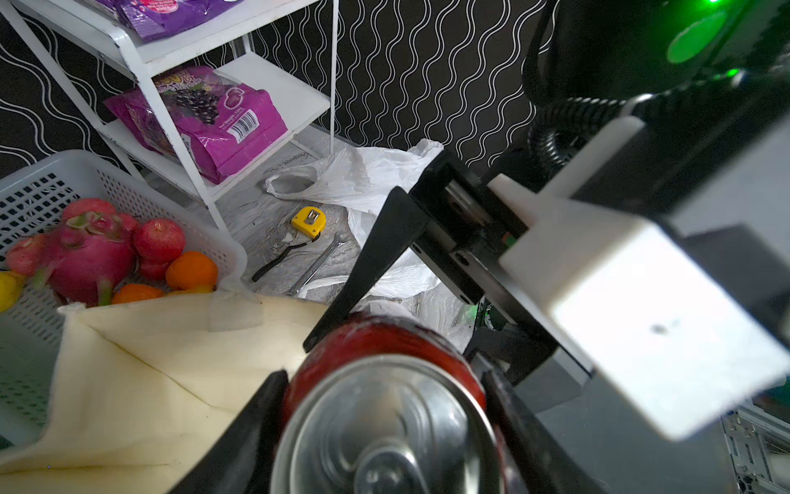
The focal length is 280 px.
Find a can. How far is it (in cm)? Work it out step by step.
Location: (388, 427)
Opposite edges: (283, 405), (484, 405)
Size in the image = 484 - 283 = 201 px
Actual size ≈ 5.6 cm
Depth = focal length · actual size / size in the image = 280 · 5.6 / 201 = 7.8 cm
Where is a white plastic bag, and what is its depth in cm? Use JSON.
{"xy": [352, 179], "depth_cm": 53.7}
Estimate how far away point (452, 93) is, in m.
0.562
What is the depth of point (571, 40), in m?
0.108
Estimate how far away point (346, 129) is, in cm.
75.2
